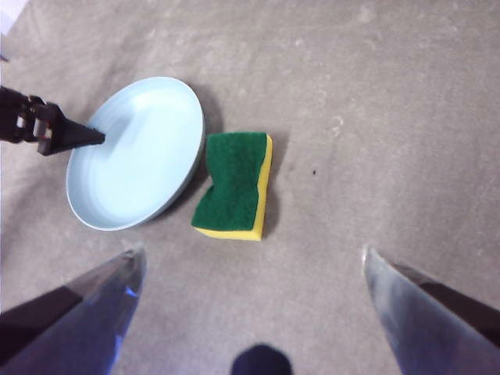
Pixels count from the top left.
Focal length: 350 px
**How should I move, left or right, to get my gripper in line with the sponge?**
For the sponge, it's left.

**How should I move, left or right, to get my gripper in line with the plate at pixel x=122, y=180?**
For the plate, it's left.

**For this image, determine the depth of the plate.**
Estimated at 43.4 cm.

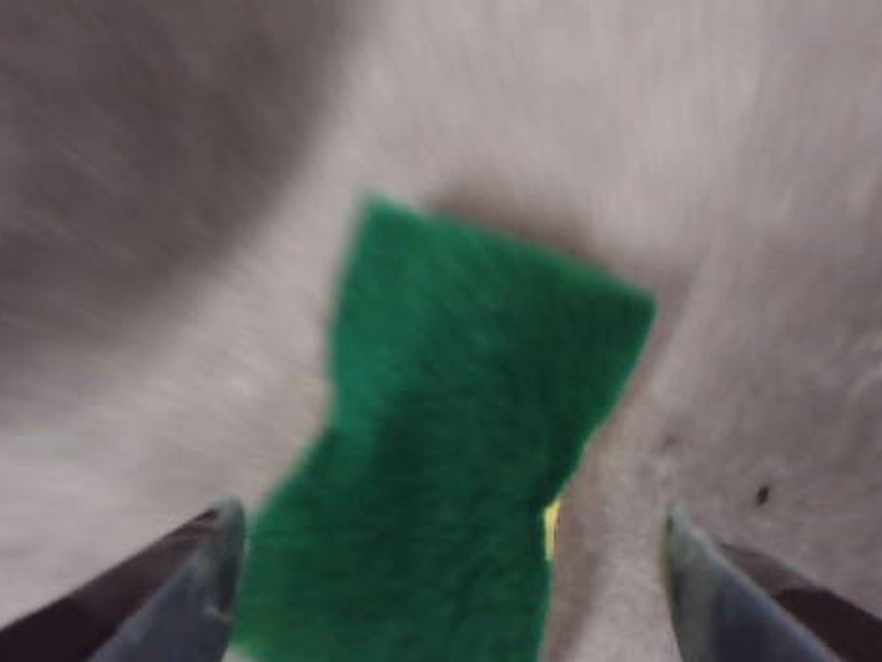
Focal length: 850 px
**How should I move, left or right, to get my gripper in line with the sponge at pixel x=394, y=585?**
For the sponge, it's left.

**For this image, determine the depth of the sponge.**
Estimated at 17.1 cm.

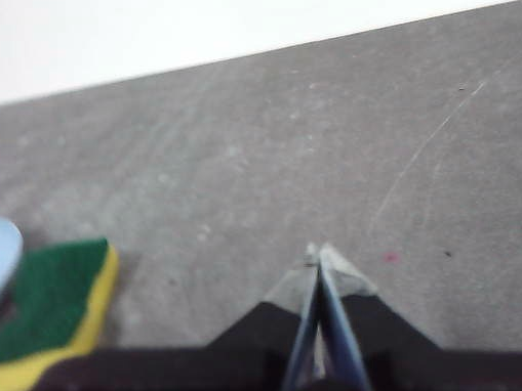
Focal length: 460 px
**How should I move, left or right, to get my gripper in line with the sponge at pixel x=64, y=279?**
For the sponge, it's left.

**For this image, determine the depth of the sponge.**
Estimated at 31.4 cm.

